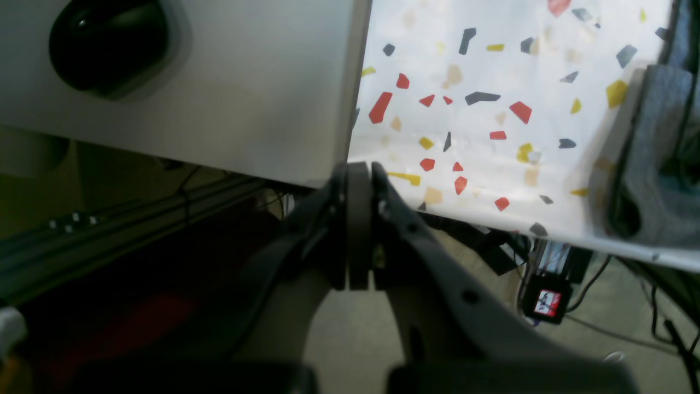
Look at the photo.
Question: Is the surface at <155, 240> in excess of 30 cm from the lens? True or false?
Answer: true

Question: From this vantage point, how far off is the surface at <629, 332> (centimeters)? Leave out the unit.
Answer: 99.1

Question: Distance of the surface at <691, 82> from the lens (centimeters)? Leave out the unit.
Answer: 15.6

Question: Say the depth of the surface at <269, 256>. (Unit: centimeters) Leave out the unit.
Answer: 7.6

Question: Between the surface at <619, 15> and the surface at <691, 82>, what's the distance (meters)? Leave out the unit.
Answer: 0.053

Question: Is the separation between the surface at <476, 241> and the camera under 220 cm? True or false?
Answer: true

